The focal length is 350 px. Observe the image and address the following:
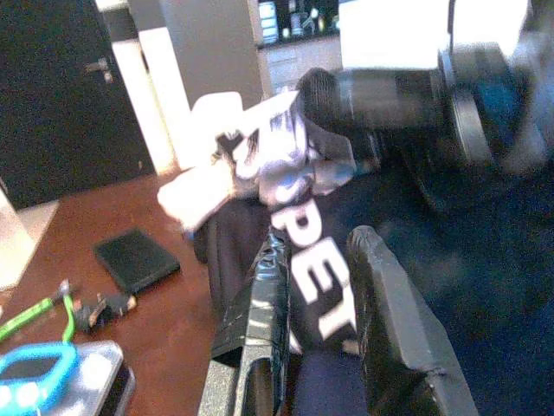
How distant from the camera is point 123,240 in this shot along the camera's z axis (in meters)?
0.510

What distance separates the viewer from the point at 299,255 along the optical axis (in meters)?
0.218

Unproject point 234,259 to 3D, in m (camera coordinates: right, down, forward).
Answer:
(-0.036, 0.041, 0.272)

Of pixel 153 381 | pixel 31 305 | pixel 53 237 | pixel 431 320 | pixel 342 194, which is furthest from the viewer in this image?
pixel 53 237

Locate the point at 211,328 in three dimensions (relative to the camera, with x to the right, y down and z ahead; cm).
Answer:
(-6.5, 11.6, 33.5)

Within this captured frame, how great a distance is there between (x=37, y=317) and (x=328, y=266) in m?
0.355

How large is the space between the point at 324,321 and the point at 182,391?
5.87 inches

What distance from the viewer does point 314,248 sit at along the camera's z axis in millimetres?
216

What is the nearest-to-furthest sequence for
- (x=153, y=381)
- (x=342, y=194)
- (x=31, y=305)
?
1. (x=342, y=194)
2. (x=153, y=381)
3. (x=31, y=305)

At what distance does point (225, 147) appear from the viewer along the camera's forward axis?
0.284 m

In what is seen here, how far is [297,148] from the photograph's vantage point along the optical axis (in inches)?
8.94

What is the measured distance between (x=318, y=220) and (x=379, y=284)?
5.72 inches

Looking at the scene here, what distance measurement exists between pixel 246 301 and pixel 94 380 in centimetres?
24.1

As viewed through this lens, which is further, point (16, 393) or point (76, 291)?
point (76, 291)

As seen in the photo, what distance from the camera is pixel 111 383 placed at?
25.3 centimetres

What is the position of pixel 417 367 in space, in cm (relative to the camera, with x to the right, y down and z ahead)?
(2.4, 2.7, 6.0)

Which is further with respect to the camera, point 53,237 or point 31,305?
point 53,237

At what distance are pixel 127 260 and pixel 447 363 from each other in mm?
457

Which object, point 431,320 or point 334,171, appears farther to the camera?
point 334,171

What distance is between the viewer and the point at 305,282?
21.4cm

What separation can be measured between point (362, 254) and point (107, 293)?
397 millimetres

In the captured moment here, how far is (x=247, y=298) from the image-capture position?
76 mm

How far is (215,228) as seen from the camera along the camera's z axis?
0.934ft
